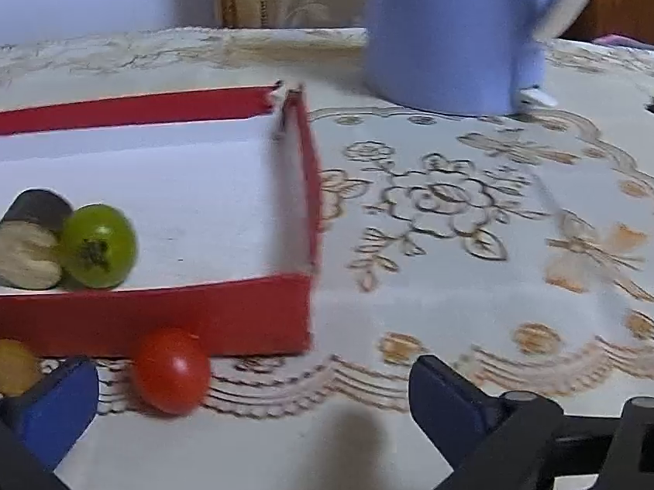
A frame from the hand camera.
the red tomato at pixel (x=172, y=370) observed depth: 16.9 cm
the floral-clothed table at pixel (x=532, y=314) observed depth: 20.4 cm
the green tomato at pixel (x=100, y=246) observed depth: 21.7 cm
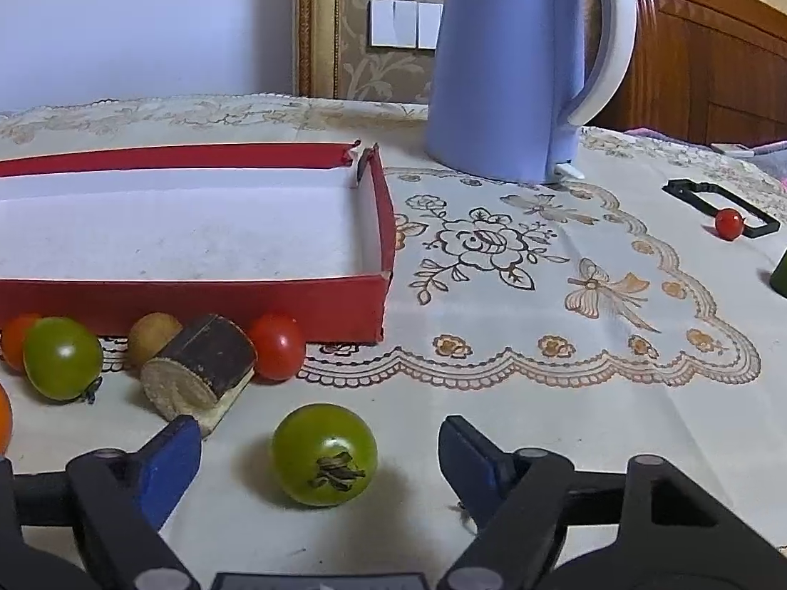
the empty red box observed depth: 21.7 cm
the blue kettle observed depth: 37.3 cm
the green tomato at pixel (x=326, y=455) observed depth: 15.1 cm
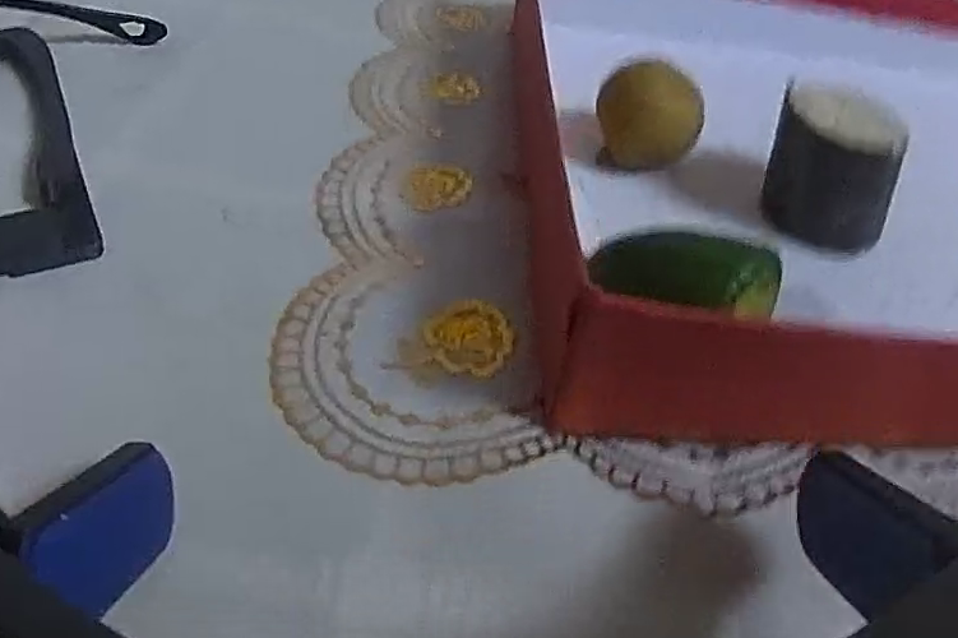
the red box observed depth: 15.9 cm
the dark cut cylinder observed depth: 20.9 cm
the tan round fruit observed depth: 23.0 cm
